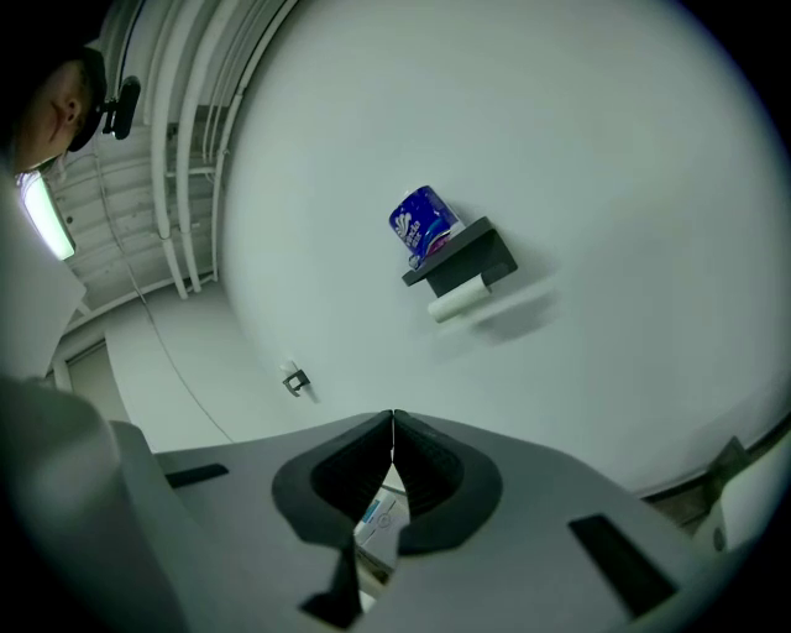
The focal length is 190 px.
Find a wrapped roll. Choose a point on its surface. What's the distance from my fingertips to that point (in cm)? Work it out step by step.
Where the fingertips would meet: at (384, 404), depth ~ 10.7 cm
Wrapped roll: at (423, 225), depth ~ 26.8 cm
Ahead = object depth - fingertip depth = 26.8 - 10.7 = 16.1 cm
Right of the fingertips ~ 4.9 cm
Down from the fingertips ~ -19.3 cm
Total distance = sqrt(ahead**2 + right**2 + down**2) = sqrt(16.1**2 + 4.9**2 + (-19.3)**2) = 25.6 cm
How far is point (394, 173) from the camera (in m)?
0.350
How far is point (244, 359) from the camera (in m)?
1.691
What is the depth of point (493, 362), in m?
0.384
